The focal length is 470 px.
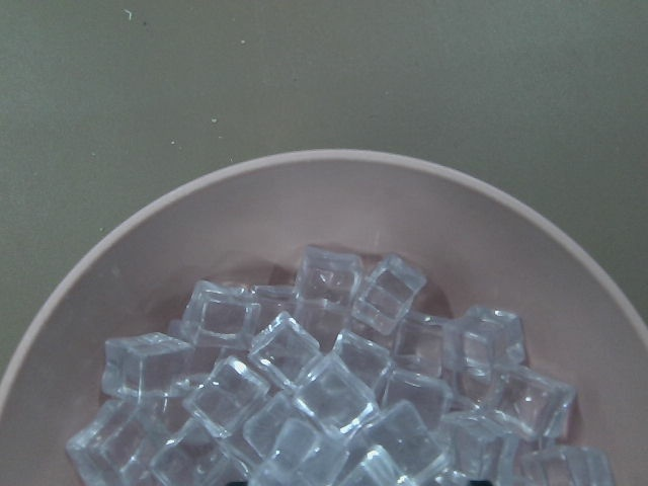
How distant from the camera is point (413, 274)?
7.50 inches

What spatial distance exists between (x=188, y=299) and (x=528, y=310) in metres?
0.128

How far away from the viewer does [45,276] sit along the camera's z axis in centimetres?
24.1

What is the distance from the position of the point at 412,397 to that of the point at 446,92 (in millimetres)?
171

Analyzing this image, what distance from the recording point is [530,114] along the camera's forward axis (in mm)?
256

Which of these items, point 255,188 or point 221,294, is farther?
point 221,294

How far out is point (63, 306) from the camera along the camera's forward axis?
143 mm

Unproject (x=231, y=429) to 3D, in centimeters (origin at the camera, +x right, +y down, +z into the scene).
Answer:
(-3.3, 6.5, 16.5)

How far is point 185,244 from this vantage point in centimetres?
16.6

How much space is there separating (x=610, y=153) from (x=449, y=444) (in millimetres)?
184

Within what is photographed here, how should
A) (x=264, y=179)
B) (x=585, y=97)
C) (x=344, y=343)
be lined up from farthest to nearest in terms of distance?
(x=585, y=97) > (x=344, y=343) > (x=264, y=179)

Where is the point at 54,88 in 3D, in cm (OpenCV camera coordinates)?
(-15.2, -8.8, 26.3)

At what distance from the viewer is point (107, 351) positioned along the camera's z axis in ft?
0.543

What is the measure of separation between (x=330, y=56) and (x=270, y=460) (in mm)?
210

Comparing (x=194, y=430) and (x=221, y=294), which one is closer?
(x=194, y=430)

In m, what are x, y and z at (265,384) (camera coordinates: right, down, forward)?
(-0.022, 0.052, 0.178)

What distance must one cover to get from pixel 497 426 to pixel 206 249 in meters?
0.123

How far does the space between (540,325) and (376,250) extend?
0.066 m

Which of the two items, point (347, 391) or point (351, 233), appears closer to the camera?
point (347, 391)

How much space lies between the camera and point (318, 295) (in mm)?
196

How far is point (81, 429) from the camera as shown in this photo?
162mm

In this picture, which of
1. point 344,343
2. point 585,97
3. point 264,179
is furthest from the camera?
point 585,97

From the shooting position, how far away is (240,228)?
173mm
